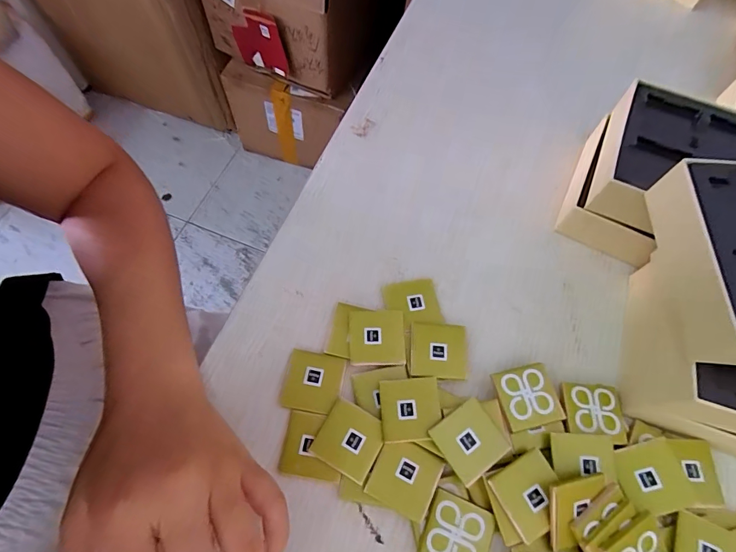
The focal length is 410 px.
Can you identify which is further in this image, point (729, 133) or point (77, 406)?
point (77, 406)

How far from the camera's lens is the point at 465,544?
0.224m

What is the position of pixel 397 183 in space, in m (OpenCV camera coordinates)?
(0.025, -0.077, 0.344)

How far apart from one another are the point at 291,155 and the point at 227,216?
24.9cm

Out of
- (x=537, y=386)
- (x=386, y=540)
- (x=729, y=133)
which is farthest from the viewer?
(x=729, y=133)

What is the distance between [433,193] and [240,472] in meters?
0.242

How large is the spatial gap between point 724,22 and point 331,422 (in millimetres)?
587

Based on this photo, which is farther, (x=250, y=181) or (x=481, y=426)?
(x=250, y=181)

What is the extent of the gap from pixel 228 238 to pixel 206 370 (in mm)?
913

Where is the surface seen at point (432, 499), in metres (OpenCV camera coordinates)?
(0.036, 0.127, 0.234)

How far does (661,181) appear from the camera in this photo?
243 mm

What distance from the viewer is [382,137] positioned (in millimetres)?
364

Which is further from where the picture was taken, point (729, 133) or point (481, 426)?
point (729, 133)

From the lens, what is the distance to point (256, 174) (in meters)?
1.195

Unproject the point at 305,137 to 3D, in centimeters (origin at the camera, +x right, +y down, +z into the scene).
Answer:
(-16.3, -36.4, 108.5)

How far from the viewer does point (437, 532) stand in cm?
22.5

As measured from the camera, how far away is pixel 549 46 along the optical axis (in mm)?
549

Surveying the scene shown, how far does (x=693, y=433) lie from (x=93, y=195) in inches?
16.40

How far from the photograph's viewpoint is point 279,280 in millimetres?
293

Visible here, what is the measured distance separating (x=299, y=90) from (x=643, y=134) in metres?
0.864

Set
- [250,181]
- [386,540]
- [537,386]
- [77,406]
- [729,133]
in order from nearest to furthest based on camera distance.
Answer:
[386,540], [537,386], [729,133], [77,406], [250,181]

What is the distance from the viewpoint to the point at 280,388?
25.9 cm

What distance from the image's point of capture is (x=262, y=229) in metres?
1.131
